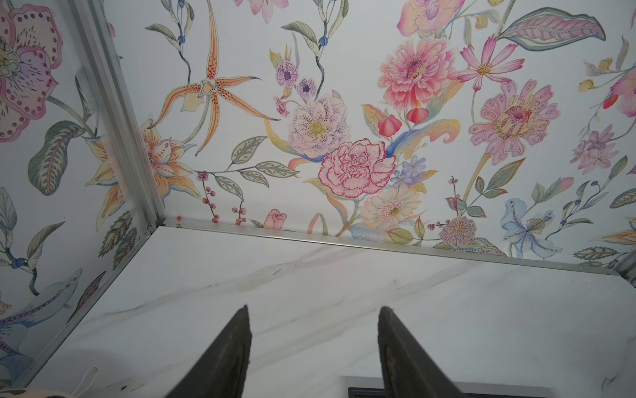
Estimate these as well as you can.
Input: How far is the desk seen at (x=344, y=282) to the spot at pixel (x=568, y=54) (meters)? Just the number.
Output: 0.522
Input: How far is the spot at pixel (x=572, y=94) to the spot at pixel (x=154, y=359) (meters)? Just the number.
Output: 0.776
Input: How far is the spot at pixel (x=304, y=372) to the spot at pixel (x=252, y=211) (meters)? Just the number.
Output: 0.320
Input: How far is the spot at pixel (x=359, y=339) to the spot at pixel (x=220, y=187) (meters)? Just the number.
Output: 0.389
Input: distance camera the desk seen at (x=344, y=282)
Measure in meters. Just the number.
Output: 0.434
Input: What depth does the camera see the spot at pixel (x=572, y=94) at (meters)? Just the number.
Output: 0.395
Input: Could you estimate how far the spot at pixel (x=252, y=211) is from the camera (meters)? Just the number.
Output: 0.527
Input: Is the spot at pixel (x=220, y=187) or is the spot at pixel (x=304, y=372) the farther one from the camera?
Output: spot at pixel (x=220, y=187)
